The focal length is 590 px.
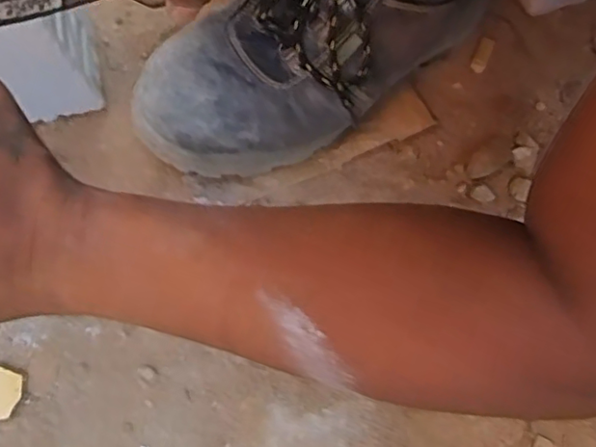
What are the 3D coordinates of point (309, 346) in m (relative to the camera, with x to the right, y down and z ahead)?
(0.004, 0.042, 0.198)

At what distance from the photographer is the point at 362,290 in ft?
0.621

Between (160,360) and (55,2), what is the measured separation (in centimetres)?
21.3

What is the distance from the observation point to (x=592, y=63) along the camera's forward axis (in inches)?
16.97

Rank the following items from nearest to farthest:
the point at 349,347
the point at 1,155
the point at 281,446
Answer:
the point at 349,347 < the point at 1,155 < the point at 281,446

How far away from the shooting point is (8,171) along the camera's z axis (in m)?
0.223

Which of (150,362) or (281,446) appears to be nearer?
(281,446)

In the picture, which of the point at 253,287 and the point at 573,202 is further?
the point at 253,287

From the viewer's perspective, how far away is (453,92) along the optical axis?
1.427 feet

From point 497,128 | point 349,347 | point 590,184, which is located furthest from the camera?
point 497,128

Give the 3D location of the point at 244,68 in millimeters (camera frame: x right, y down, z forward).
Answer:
(-31, -93, 371)

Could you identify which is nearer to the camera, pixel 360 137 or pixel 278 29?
pixel 278 29

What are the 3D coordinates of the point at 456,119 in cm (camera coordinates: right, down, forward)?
(11.6, -7.5, 42.8)

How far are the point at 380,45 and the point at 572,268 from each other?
25.4 cm

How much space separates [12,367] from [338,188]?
24.4 cm

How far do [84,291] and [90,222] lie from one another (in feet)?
0.085

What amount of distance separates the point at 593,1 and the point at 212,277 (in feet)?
1.338

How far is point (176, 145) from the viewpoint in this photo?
38.1 centimetres

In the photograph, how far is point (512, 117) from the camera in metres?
0.425

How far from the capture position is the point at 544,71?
1.436 ft

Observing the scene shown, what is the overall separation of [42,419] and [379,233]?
285 mm

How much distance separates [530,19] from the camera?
46.1 centimetres

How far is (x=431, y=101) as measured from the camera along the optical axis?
434 millimetres
